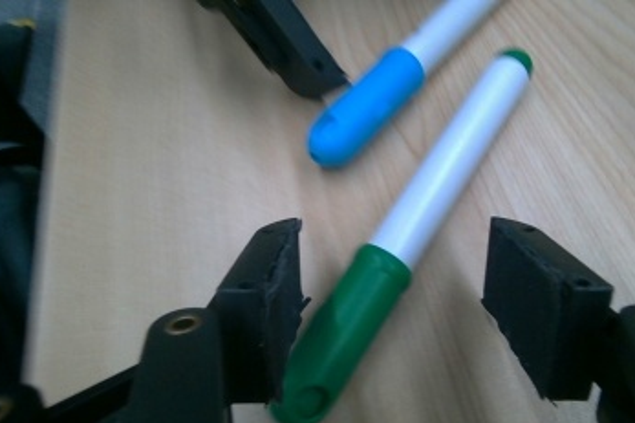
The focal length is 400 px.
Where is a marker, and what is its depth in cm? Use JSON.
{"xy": [332, 345], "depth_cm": 9.4}
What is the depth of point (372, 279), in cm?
10.0
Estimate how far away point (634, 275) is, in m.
0.11
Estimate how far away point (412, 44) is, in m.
0.13
